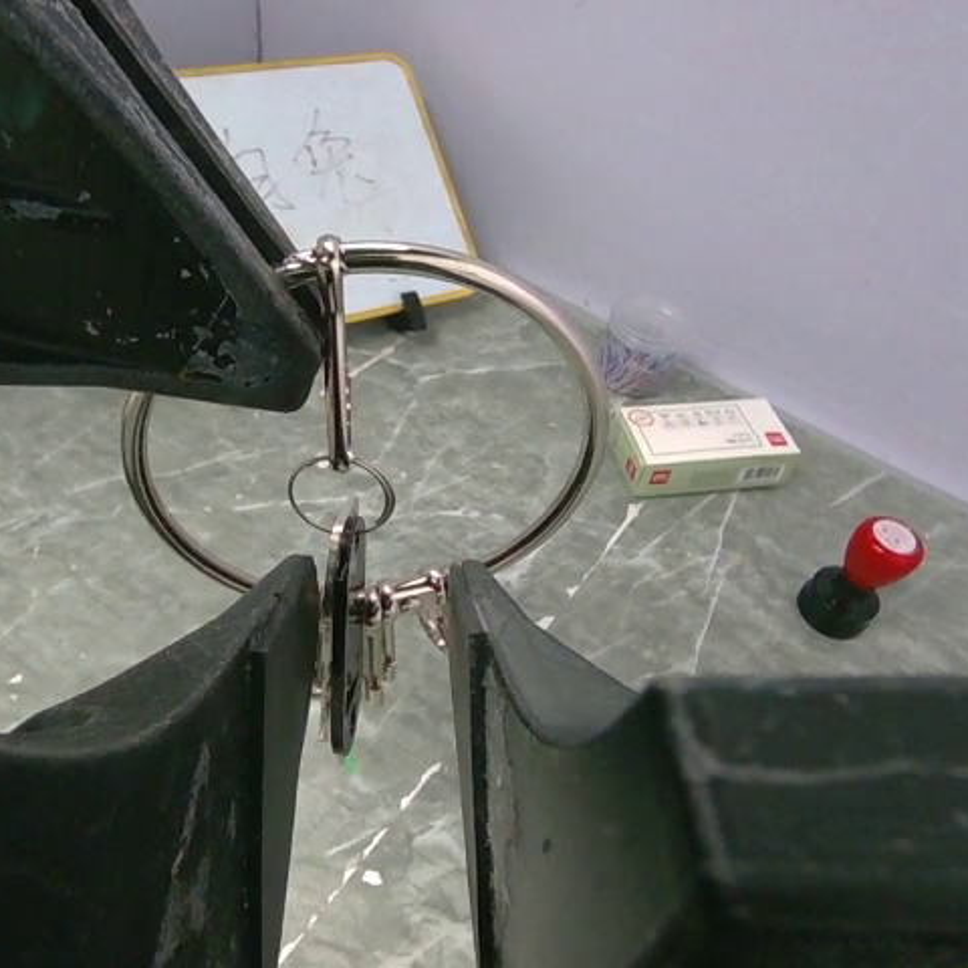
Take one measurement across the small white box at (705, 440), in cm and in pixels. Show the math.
True span ~ 6.2 cm
Edges: (704, 403), (708, 491)
Span in pixels = sqrt((708 - 704)**2 + (491 - 403)**2) = 88 px
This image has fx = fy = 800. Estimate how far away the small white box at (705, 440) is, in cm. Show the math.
Distance from the camera = focal length * true span / span in pixels = 800 * 6.2 / 88 = 56.4 cm
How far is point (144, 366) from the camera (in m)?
0.11
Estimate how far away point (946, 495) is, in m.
0.57
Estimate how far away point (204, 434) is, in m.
0.53
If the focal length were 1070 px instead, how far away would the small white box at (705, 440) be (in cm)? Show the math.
Distance from the camera = focal length * true span / span in pixels = 1070 * 6.2 / 88 = 75.4 cm
